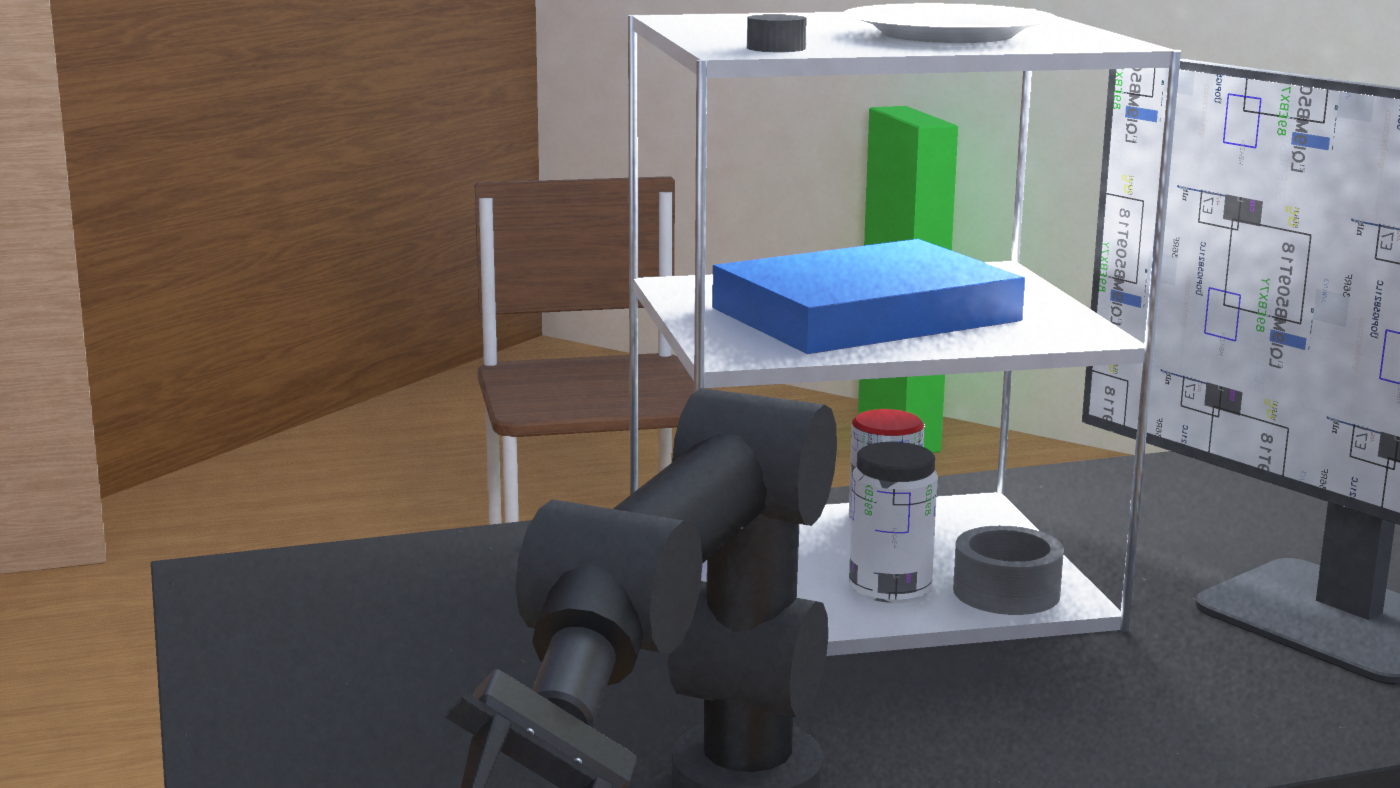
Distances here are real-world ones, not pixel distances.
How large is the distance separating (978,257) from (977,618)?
3227mm

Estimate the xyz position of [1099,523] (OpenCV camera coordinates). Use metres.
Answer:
(0.424, 0.137, 1.914)

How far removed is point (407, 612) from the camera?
1690 mm

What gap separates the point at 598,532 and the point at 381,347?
4013 millimetres

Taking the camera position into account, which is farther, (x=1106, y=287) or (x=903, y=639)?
(x=1106, y=287)

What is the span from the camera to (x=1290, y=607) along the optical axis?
5.552 feet

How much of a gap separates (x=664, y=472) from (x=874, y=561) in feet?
1.565

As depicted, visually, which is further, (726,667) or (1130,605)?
(1130,605)

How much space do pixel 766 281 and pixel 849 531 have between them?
34.5 cm

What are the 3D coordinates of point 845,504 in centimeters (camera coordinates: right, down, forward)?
(15.5, 11.8, 192.2)

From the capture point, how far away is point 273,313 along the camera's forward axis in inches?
185.41

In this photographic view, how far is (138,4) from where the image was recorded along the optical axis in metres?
4.175

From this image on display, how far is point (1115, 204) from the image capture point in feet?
5.861

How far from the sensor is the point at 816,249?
506.5cm

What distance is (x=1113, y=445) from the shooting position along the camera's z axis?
471.8 cm

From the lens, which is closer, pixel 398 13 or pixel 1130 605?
pixel 1130 605

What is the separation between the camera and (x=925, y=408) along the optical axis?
464.5 centimetres
